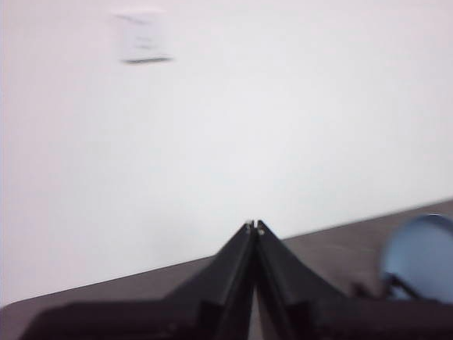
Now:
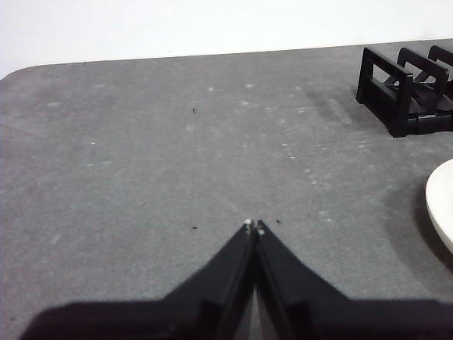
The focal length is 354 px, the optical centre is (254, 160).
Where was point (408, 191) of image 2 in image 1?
out of view
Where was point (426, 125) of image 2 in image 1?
out of view
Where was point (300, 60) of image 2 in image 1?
hidden
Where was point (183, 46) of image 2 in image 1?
[136, 268]
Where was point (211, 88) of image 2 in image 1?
hidden
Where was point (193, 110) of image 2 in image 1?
out of view
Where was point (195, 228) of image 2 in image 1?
out of view
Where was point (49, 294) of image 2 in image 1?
out of view
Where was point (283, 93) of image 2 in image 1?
hidden
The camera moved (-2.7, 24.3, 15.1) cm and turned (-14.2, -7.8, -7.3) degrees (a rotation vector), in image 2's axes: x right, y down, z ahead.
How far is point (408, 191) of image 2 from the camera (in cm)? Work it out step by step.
Match in image 1: out of view, so can't triangulate
Estimated depth ≈ 34.7 cm
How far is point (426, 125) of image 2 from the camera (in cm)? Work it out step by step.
Match in image 1: out of view, so can't triangulate
Estimated depth ≈ 44.0 cm
